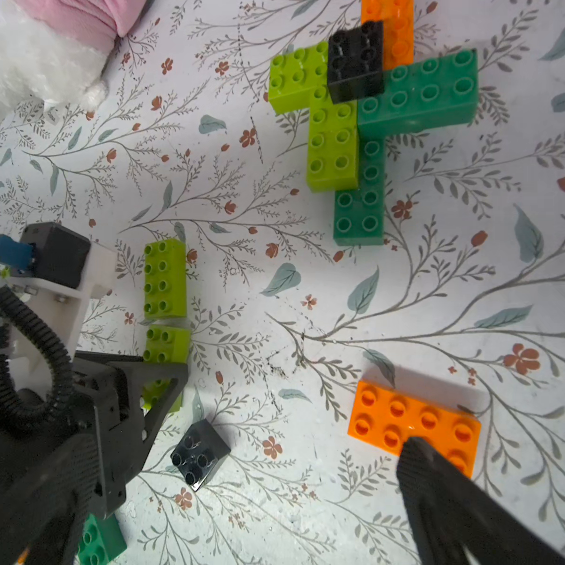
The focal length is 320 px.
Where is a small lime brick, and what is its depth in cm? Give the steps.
Pixel: (165, 254)
Edges: (165, 239), (165, 318)
Size in pixels = 318 - 239 = 79 px
True size ≈ 6.5 cm
Depth = focal length × true size / size in pixels = 320 × 6.5 / 79 = 26.3 cm
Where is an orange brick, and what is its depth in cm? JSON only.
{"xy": [391, 416], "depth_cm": 18.4}
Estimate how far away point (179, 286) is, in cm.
27.8
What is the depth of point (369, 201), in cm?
20.9
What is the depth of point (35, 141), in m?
0.433
